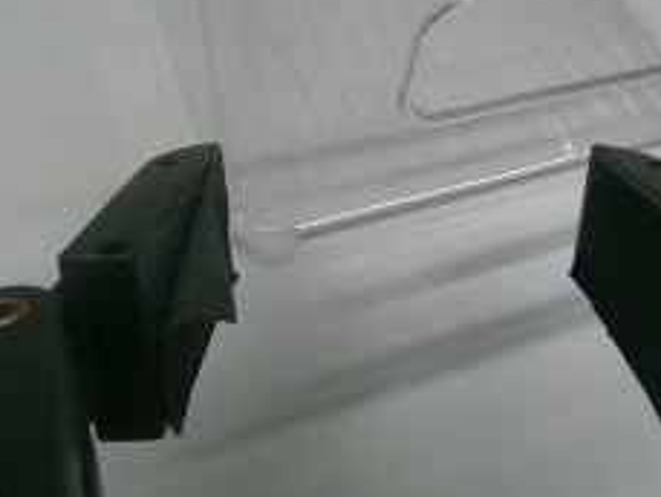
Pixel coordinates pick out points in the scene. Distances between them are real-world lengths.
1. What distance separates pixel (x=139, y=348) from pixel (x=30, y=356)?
approximately 13 mm
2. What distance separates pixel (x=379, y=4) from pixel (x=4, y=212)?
approximately 104 mm
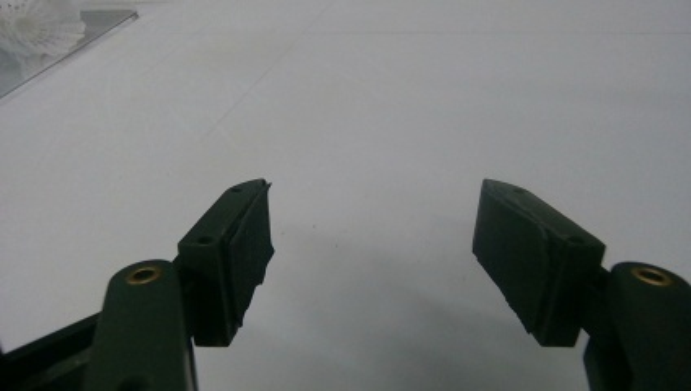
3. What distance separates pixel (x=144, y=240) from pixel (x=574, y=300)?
approximately 172 mm
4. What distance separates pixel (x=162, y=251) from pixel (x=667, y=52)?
approximately 275 mm
